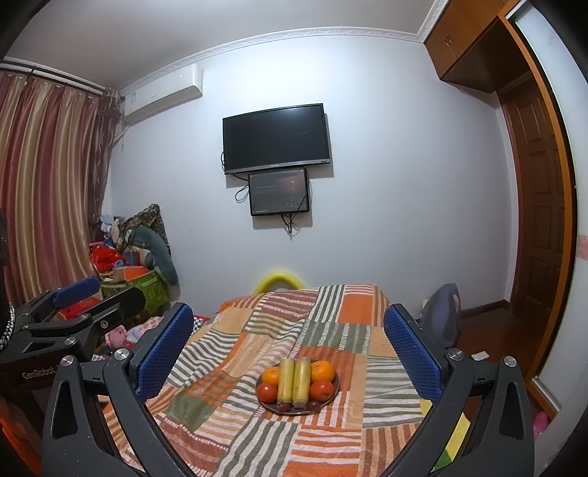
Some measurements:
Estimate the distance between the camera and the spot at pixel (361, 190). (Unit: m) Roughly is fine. Approximately 1.3 m.
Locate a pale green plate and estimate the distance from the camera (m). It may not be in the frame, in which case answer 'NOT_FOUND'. NOT_FOUND
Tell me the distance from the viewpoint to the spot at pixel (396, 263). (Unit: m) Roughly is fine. Approximately 1.3 m.
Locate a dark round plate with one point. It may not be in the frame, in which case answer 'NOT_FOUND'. (332, 398)
